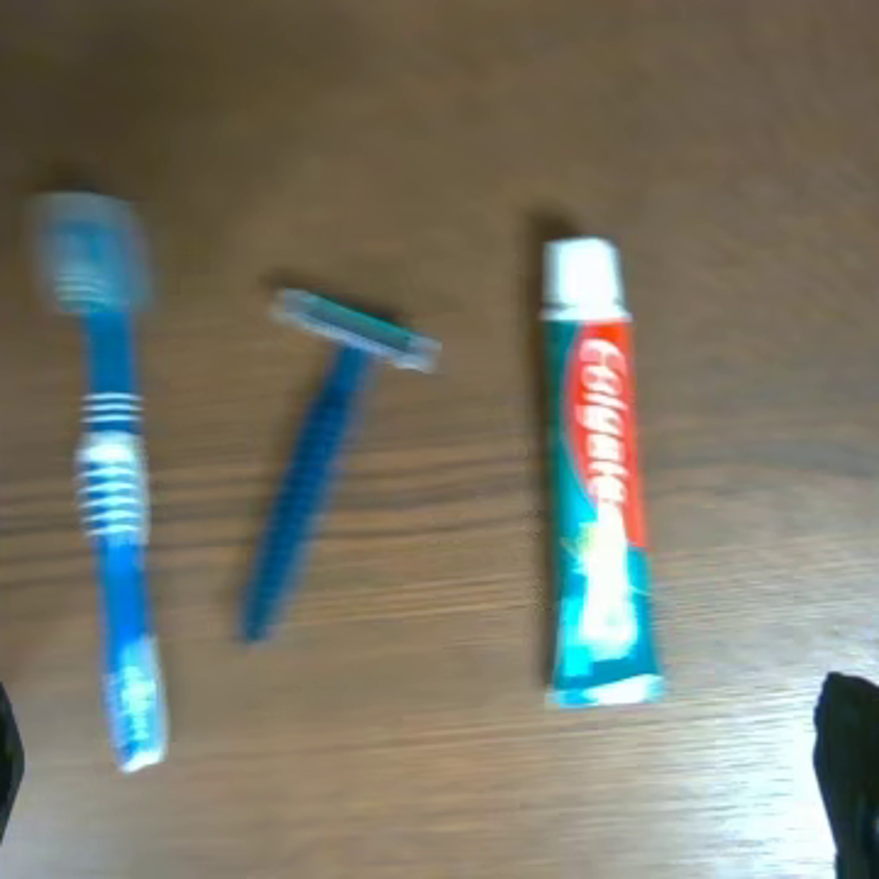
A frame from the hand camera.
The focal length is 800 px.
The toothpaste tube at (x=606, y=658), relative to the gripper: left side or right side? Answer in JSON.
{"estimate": "right"}
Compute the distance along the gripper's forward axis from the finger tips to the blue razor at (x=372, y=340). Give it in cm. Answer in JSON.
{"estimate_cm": 17.3}
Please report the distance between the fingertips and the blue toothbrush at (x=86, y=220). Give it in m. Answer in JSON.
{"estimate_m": 0.216}
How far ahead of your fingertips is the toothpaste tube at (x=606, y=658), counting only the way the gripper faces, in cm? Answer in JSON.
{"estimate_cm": 12.9}
